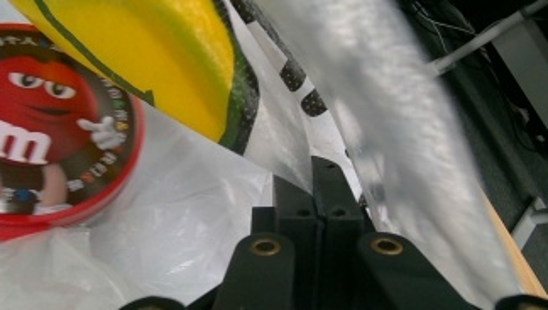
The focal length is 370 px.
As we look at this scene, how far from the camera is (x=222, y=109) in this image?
0.08m

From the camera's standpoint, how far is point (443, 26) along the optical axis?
5.464ft

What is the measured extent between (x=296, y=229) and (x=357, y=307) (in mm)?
21

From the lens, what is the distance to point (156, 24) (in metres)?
0.07

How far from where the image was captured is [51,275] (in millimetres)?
159

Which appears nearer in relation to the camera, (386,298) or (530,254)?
(386,298)

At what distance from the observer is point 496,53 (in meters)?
1.49

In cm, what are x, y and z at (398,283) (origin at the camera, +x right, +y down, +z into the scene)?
(2.1, 2.2, 6.2)

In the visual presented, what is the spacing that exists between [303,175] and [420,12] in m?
1.79

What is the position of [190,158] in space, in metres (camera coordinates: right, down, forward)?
(-0.047, 0.002, 0.206)

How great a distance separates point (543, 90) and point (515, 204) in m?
0.49

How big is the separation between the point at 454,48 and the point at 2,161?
6.001 feet

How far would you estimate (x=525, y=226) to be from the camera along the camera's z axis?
4.856ft

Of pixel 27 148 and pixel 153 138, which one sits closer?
pixel 27 148

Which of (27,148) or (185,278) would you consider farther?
(185,278)

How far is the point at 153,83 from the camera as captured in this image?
0.269 ft

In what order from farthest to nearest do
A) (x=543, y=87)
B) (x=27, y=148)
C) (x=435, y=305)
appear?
(x=543, y=87) → (x=27, y=148) → (x=435, y=305)

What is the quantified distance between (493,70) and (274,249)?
76.00 inches

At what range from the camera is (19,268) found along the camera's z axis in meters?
0.15

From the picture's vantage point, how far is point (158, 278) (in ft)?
0.59

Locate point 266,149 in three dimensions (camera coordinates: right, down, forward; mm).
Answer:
(-2, -1, 88)

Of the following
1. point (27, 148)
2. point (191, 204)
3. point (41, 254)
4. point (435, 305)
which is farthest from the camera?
point (191, 204)

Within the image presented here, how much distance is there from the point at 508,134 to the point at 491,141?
0.522 feet
